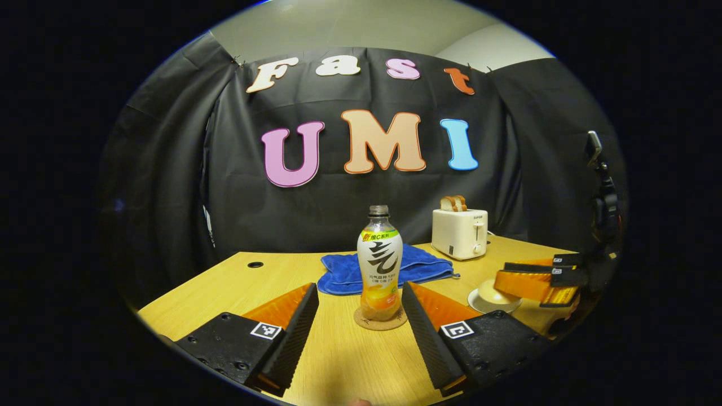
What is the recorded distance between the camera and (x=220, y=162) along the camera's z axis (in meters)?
0.585

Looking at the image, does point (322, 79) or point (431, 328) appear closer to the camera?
point (431, 328)

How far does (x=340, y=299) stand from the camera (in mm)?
317

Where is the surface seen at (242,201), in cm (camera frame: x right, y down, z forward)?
(-47.6, -2.1, 62.5)

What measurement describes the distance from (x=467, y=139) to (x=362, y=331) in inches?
39.07

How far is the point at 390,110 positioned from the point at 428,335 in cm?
84.4

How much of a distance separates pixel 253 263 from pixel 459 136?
3.561ft

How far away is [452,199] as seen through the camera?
1.822 ft

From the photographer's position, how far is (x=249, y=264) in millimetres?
483

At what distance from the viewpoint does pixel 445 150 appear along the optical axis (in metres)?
0.753

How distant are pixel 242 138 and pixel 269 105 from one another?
0.217 meters

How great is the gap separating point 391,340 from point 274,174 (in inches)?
27.98

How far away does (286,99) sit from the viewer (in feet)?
2.129

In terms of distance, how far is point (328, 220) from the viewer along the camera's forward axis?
2.267 ft

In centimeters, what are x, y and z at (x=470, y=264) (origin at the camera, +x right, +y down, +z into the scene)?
(31.9, 19.3, 42.8)

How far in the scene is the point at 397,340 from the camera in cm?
18.4

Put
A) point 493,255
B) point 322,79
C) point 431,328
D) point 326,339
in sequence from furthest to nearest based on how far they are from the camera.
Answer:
1. point 322,79
2. point 493,255
3. point 326,339
4. point 431,328

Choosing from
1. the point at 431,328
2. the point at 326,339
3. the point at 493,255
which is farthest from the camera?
the point at 493,255

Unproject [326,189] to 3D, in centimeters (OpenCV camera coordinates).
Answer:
(-12.7, -7.4, 68.2)

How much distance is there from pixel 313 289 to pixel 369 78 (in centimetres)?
94.2

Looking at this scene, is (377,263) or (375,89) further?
(375,89)

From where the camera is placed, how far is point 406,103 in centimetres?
70.3
